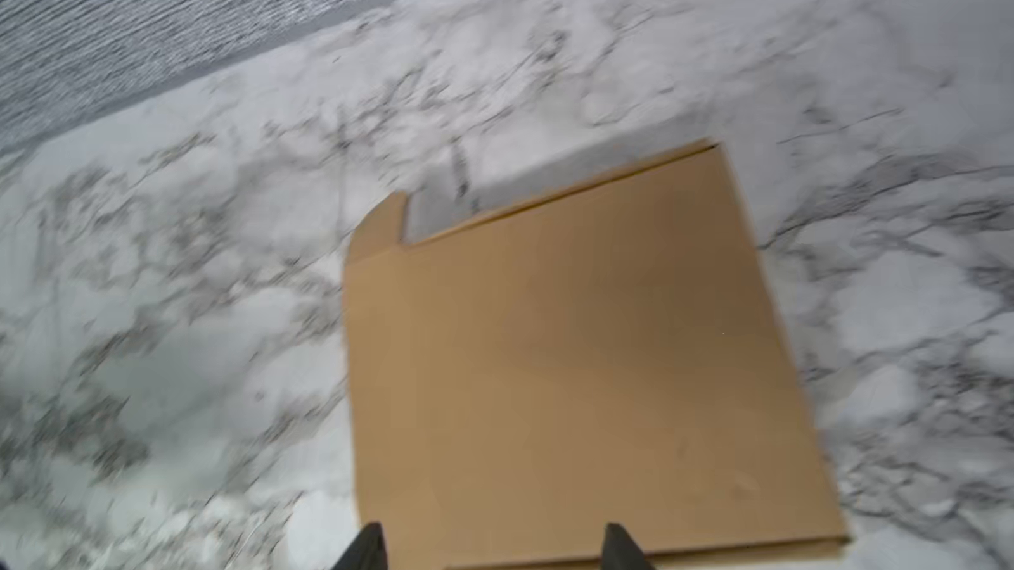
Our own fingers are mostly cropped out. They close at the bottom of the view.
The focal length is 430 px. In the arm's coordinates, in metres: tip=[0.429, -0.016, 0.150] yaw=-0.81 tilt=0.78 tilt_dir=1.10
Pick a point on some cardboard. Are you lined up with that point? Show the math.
Cardboard: pixel (573, 380)
Where the gripper would land if lowered straight down: (566, 498)
Offset right in the image: about 0.005 m
Offset up in the image: about 0.045 m
Image right, in the arm's axes = (cos(yaw), sin(yaw)) = (cos(-0.81), sin(-0.81)) = (0.689, -0.724)
Image up, in the arm's axes = (-sin(yaw), cos(yaw)) = (0.724, 0.689)
Move = offset right * image right + offset up * image up = 0.005 * (0.689, -0.724) + 0.045 * (0.724, 0.689) = (0.036, 0.027) m
Target = tip + move = (0.429, -0.016) + (0.036, 0.027) = (0.465, 0.011) m
Distance to move = sqrt(0.036^2 + 0.027^2) = 0.045 m
Lined up (within 0.02 m)? 0.045 >= 0.02, so no
